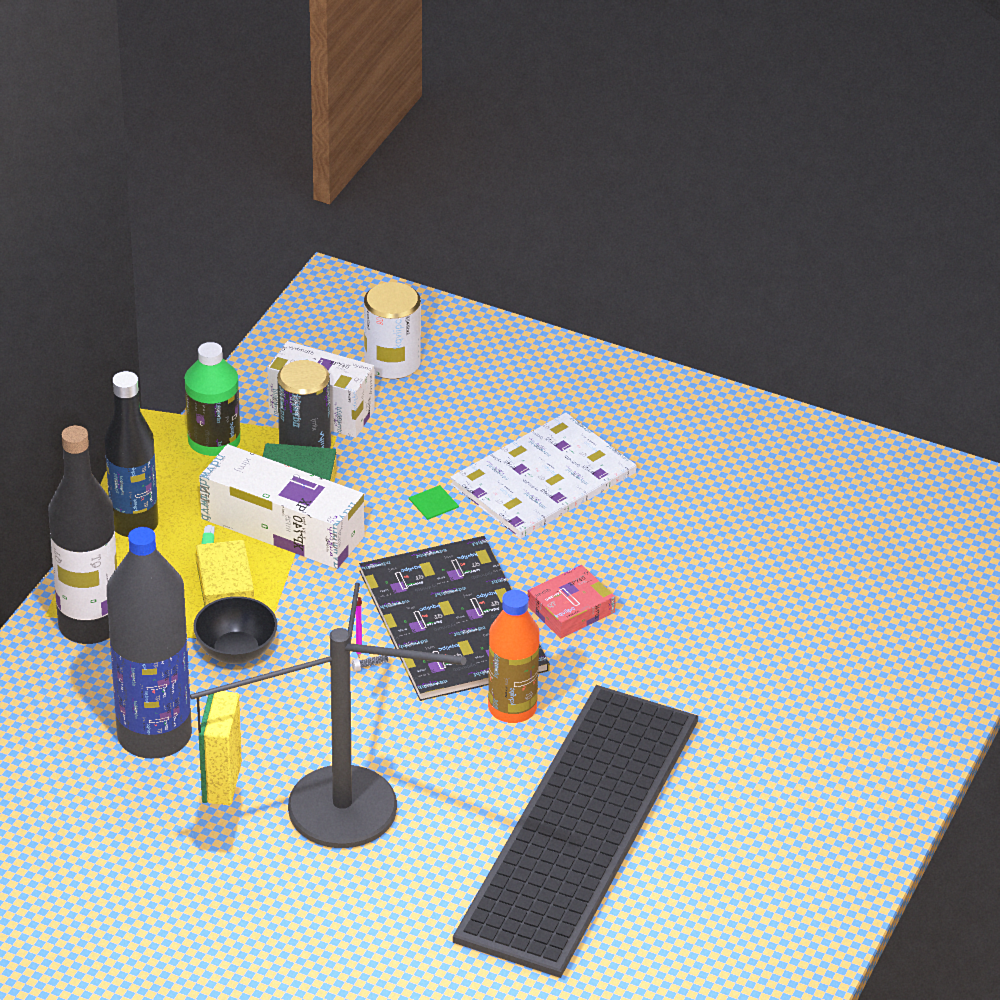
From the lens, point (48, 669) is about 14.4 feet away.
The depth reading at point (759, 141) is 21.2 feet.
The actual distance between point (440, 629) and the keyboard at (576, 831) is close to 1.2 feet.
